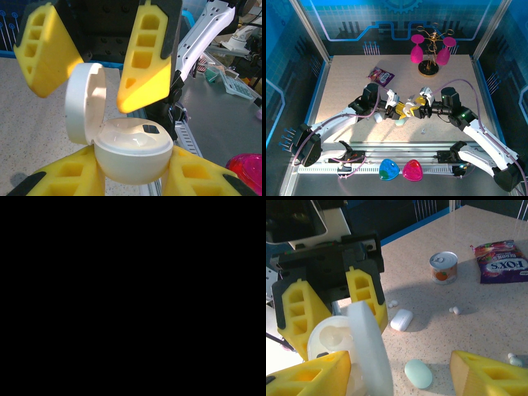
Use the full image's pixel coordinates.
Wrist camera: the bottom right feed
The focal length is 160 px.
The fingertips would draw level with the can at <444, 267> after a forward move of 34.4 cm.
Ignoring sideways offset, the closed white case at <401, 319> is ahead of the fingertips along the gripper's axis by 26.4 cm.
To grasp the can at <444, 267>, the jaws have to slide right.
